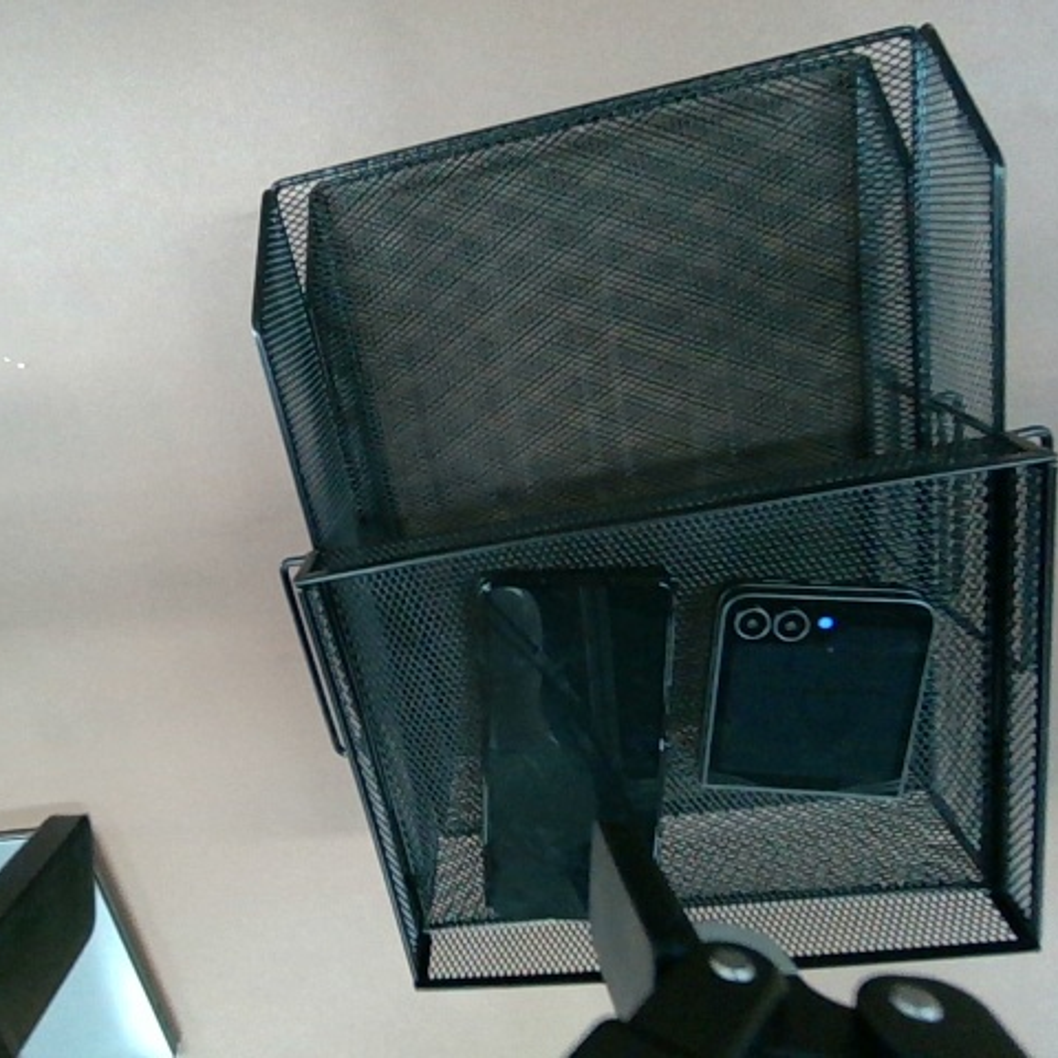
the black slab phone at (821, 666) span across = 7.2 centimeters
